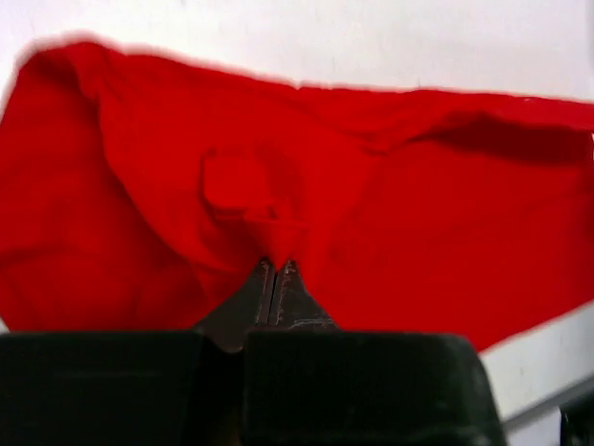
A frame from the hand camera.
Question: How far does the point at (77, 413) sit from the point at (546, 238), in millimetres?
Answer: That's roughly 480 mm.

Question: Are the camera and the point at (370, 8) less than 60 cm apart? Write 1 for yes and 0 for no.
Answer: 1

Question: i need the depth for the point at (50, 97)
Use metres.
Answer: 0.206 m, roughly.

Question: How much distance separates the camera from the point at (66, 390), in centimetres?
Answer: It's about 3.1 cm away.

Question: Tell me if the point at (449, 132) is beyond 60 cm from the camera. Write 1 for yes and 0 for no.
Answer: 0

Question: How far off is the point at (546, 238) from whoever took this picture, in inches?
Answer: I'd estimate 16.2 in.

